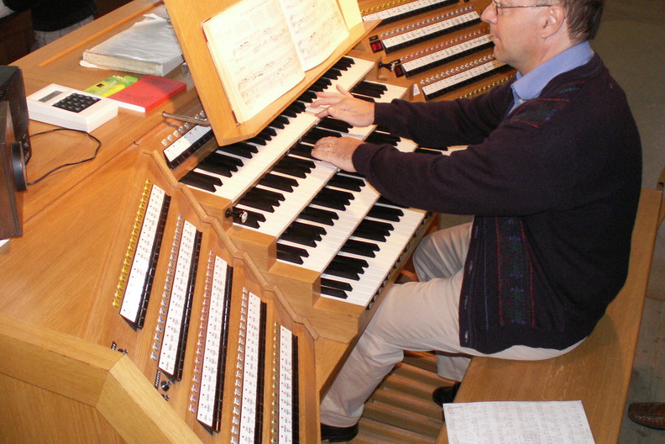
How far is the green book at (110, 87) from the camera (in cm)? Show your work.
Opposite edges: (84, 90), (137, 77)
True size ≈ 19.0 cm
Size in pixels = √((137 − 84)² + (90 − 77)²) = 55 px
Focal length ≈ 740 px
Distance = focal length × true size ÷ size in pixels = 740 × 19.0 ÷ 55 = 255.6 cm
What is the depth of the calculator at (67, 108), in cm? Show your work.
Opposite edges: (26, 97), (112, 119)
True size ≈ 28.0 cm
Size in pixels = √((112 − 26)² + (119 − 97)²) = 89 px
Distance = focal length × true size ÷ size in pixels = 740 × 28.0 ÷ 89 = 232.8 cm
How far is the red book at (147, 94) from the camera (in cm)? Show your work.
Opposite edges: (108, 97), (186, 86)
True size ≈ 26.7 cm
Size in pixels = √((186 − 108)² + (97 − 86)²) = 79 px
Distance = focal length × true size ÷ size in pixels = 740 × 26.7 ÷ 79 = 250.1 cm
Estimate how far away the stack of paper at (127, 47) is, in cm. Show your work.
Opposite edges: (87, 67), (167, 19)
True size ≈ 34.1 cm
Size in pixels = √((167 − 87)² + (67 − 19)²) = 93 px
Distance = focal length × true size ÷ size in pixels = 740 × 34.1 ÷ 93 = 271.3 cm
